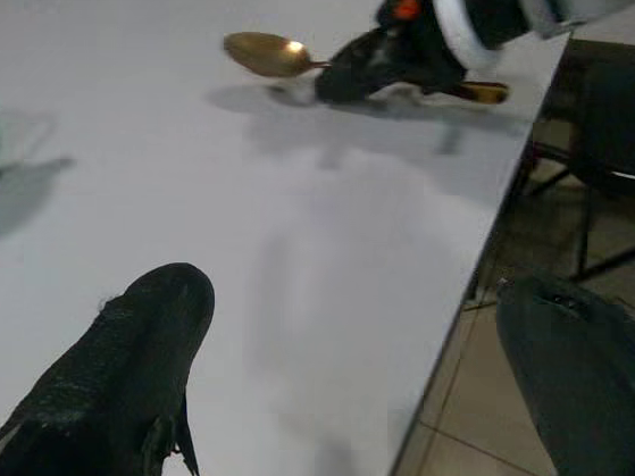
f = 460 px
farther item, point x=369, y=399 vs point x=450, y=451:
Point x=450, y=451.
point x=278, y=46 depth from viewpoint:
14 inches.
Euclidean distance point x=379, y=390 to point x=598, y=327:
6 inches.
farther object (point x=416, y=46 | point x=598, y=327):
Point x=416, y=46.
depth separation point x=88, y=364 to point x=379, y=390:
6 inches.
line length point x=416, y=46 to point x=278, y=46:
5 inches.
